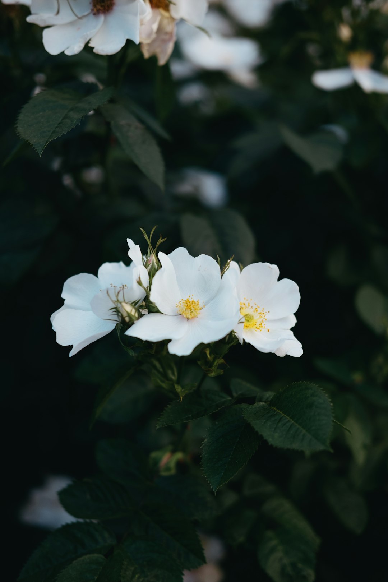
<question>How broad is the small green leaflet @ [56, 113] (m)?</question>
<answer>About 0.024 m</answer>
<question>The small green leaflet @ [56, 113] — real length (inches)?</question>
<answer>About 2.1 in</answer>
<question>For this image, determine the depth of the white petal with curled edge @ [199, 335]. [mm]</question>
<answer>About 324 mm</answer>
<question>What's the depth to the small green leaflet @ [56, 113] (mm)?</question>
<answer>About 375 mm</answer>
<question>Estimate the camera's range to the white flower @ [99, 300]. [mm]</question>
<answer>About 333 mm</answer>
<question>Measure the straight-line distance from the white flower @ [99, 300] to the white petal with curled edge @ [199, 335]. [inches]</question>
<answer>About 2.0 in</answer>
